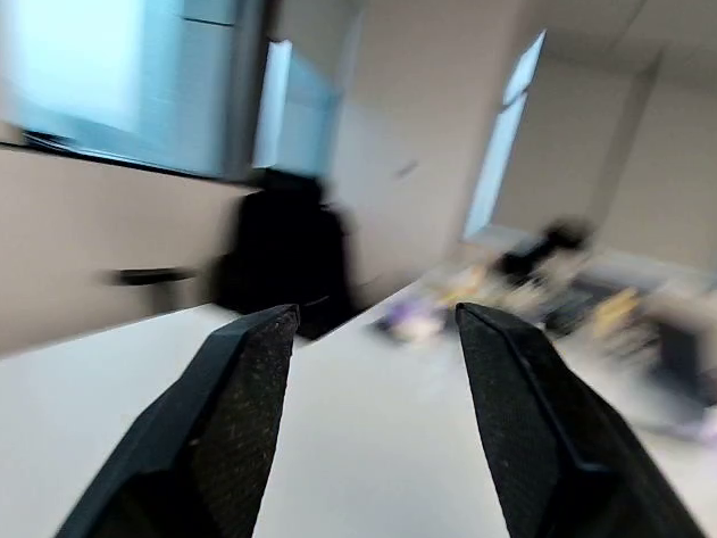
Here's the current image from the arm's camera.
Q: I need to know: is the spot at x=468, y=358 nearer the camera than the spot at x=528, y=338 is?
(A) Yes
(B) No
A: B
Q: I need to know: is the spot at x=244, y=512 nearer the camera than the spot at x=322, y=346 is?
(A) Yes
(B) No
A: A
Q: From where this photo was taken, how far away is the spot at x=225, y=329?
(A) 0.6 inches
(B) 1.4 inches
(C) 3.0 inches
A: C
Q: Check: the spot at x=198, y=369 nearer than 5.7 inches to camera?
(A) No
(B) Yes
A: B
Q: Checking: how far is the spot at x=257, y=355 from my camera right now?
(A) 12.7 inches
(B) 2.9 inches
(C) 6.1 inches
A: B
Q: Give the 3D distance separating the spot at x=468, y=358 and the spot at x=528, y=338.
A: 0.9 inches
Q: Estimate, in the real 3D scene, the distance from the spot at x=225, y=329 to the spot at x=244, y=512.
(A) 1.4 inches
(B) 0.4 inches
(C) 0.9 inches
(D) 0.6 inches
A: A
